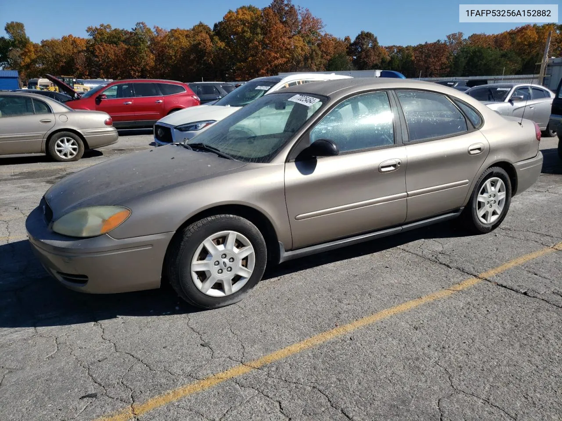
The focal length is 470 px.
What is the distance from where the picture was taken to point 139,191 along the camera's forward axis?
3.29 m

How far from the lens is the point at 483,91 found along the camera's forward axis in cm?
1255

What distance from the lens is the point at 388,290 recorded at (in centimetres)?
371

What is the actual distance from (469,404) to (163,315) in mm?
2074

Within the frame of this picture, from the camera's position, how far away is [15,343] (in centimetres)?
302

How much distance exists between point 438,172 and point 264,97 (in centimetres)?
183

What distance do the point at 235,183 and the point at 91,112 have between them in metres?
7.94

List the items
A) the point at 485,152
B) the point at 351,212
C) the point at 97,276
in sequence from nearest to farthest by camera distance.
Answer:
the point at 97,276 → the point at 351,212 → the point at 485,152

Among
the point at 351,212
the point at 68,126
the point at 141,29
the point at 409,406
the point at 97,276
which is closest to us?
the point at 409,406

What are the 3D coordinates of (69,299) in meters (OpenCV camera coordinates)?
(-1.63, 0.69, 3.62)

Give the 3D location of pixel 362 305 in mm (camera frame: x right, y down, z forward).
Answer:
(605, 705, 3479)

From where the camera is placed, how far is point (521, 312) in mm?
3326

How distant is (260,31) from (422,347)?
5703 cm

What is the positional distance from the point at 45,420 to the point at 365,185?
2.73 m

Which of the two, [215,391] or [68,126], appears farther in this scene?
[68,126]

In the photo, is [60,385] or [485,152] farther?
[485,152]

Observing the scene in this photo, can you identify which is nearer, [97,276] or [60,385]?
[60,385]

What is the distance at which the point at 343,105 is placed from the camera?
393cm

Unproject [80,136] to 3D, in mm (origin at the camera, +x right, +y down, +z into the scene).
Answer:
(-4188, -1555, 9844)

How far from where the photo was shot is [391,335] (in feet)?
10.1

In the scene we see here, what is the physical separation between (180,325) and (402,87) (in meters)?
2.83

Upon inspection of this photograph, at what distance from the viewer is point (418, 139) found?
4230mm

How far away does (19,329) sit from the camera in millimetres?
3189
